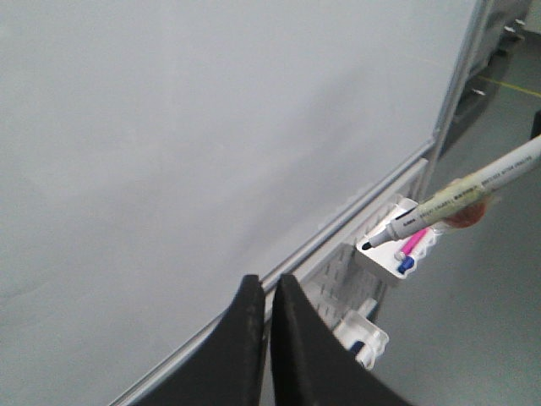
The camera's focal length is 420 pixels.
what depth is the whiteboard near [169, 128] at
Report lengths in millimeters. From the lens, the whiteboard near [169, 128] is about 231 mm away.
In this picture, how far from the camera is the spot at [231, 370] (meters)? The distance between the lens and the spot at [231, 370] is 0.070 m.
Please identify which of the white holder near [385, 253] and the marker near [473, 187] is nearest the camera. Measured from the camera, the closer of the white holder near [385, 253] and the marker near [473, 187] is the marker.
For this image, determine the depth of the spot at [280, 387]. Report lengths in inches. The camera sees the spot at [280, 387] at a depth of 3.5 in.
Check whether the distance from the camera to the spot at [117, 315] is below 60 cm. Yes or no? yes
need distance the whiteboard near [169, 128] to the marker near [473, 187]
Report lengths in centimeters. Going straight from the whiteboard near [169, 128] to the marker near [473, 187] covers 18.3 cm.
